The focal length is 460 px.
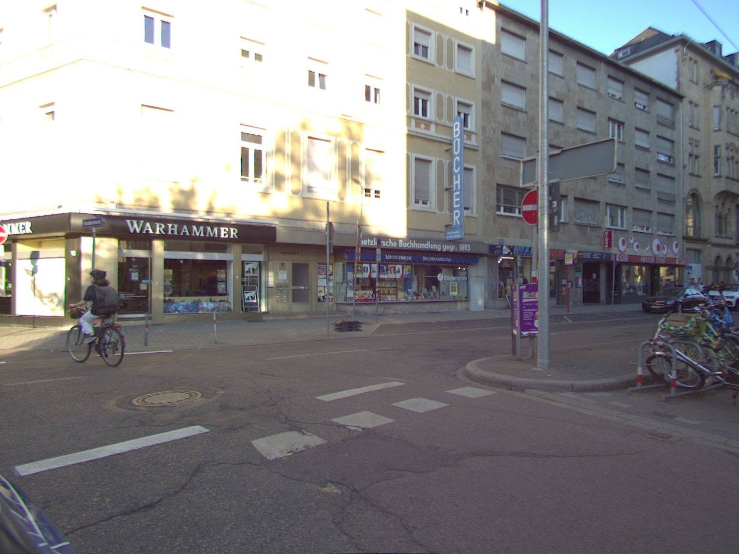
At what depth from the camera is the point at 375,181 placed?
21429 millimetres

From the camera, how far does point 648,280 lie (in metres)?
33.6

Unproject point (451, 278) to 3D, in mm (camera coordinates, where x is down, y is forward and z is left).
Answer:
(93, 23361, -4160)

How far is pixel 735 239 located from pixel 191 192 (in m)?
46.4

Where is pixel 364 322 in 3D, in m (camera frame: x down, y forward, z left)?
(1.75, 18.47, 0.19)

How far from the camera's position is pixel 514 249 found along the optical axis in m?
25.1

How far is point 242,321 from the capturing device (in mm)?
17848

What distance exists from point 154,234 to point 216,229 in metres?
1.99

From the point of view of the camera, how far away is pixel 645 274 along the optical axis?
3368cm

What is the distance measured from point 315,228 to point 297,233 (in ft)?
3.83

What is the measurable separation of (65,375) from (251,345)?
4945mm

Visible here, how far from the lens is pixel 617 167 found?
6.53 m

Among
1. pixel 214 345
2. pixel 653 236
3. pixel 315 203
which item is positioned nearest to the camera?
pixel 214 345

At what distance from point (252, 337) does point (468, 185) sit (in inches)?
604

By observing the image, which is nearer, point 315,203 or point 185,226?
point 185,226

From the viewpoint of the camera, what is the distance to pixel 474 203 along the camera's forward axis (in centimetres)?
2447

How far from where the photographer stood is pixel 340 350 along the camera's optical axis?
10.5 metres

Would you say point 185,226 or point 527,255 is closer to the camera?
point 185,226

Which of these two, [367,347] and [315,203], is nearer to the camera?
[367,347]

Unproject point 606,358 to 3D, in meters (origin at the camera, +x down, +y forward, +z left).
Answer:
(1.34, 7.69, -4.03)

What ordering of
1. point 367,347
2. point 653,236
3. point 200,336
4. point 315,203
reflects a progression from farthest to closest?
1. point 653,236
2. point 315,203
3. point 200,336
4. point 367,347

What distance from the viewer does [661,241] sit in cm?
3470

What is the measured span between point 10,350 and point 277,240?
28.9ft
